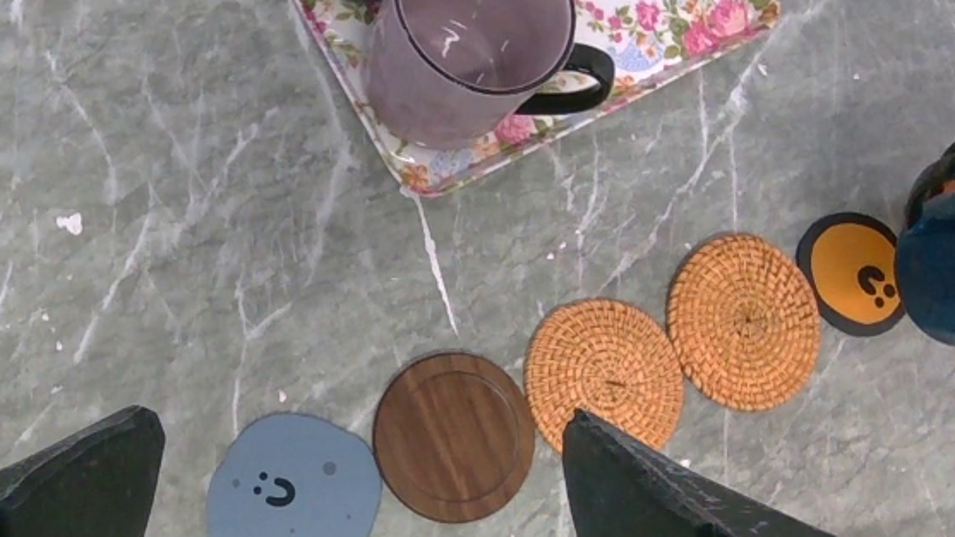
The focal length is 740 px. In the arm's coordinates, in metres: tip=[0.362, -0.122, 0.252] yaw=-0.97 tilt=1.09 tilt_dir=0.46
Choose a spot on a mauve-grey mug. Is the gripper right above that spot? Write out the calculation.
Mauve-grey mug: at (472, 33)
Going straight down, the gripper lands at: (258, 452)
Error right in the picture ≈ 0.101 m
Error up in the picture ≈ 0.222 m
Picture right, in the arm's axes = (cos(yaw), sin(yaw)) = (cos(-0.97), sin(-0.97)) = (0.565, -0.825)
Picture up, in the arm's axes = (-sin(yaw), cos(yaw)) = (0.825, 0.565)
Move = error right × picture right + error up × picture up = 0.101 × (0.565, -0.825) + 0.222 × (0.825, 0.565) = (0.240, 0.042) m
Target = tip + move = (0.362, -0.122) + (0.240, 0.042) = (0.602, -0.080) m
Distance to move = √(0.240² + 0.042²) = 0.244 m
Lined up (within 0.02 m)? 0.244 ≥ 0.02, so no
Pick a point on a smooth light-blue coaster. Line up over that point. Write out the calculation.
Smooth light-blue coaster: at (295, 488)
Going straight down, the gripper lands at: (258, 452)
Error right in the picture ≈ 0.019 m
Error up in the picture ≈ -0.018 m
Picture right, in the arm's axes = (cos(yaw), sin(yaw)) = (cos(-0.97), sin(-0.97)) = (0.565, -0.825)
Picture up, in the arm's axes = (-sin(yaw), cos(yaw)) = (0.825, 0.565)
Move = error right × picture right + error up × picture up = 0.019 × (0.565, -0.825) + (-0.018) × (0.825, 0.565) = (-0.004, -0.026) m
Target = tip + move = (0.362, -0.122) + (-0.004, -0.026) = (0.358, -0.148) m
Distance to move = √((-0.004)² + (-0.026)²) = 0.026 m
Lined up before the move (within 0.02 m)? 0.026 ≥ 0.02, so no
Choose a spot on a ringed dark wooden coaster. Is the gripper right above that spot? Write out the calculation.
Ringed dark wooden coaster: at (451, 419)
Going straight down, the gripper lands at: (258, 452)
Error right in the picture ≈ 0.101 m
Error up in the picture ≈ 0.018 m
Picture right, in the arm's axes = (cos(yaw), sin(yaw)) = (cos(-0.97), sin(-0.97)) = (0.565, -0.825)
Picture up, in the arm's axes = (-sin(yaw), cos(yaw)) = (0.825, 0.565)
Move = error right × picture right + error up × picture up = 0.101 × (0.565, -0.825) + 0.018 × (0.825, 0.565) = (0.072, -0.073) m
Target = tip + move = (0.362, -0.122) + (0.072, -0.073) = (0.434, -0.195) m
Distance to move = √(0.072² + (-0.073)²) = 0.103 m
Lined up (within 0.02 m)? 0.103 ≥ 0.02, so no
